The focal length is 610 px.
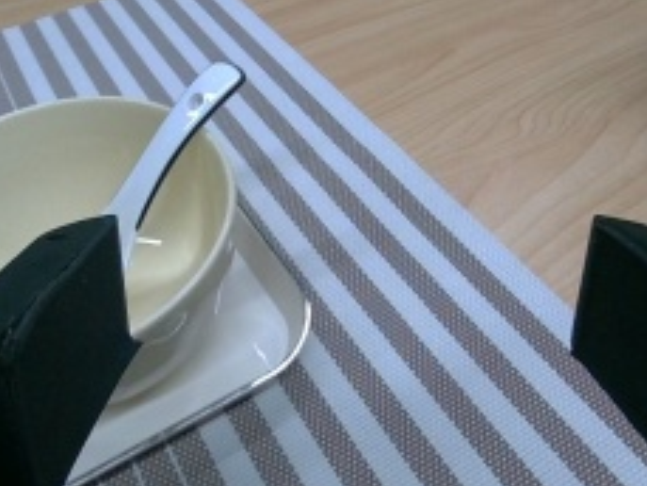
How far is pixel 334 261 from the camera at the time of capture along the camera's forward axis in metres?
0.27

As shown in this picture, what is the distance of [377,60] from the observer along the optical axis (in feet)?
1.20

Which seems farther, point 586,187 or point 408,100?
point 408,100

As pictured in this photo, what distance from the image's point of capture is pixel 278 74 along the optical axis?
358 mm

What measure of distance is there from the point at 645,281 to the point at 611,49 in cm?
33.4

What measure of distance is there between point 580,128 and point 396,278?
5.55 inches

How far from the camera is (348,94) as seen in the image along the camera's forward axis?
34.5cm

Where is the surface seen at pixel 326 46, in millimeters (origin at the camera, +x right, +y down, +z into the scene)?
(1, -121, 376)

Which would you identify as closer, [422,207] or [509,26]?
[422,207]

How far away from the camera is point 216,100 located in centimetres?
21.7

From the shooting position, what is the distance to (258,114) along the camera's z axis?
335 millimetres

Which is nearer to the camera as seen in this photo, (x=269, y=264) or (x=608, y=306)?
(x=608, y=306)

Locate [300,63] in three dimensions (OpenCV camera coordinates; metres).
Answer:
(-0.014, -0.107, 0.365)

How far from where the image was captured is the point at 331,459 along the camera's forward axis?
0.21 metres

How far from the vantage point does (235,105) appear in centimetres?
34.0

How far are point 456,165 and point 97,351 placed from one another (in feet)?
0.80

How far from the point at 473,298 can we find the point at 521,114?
12.7cm

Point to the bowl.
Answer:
[35,227]
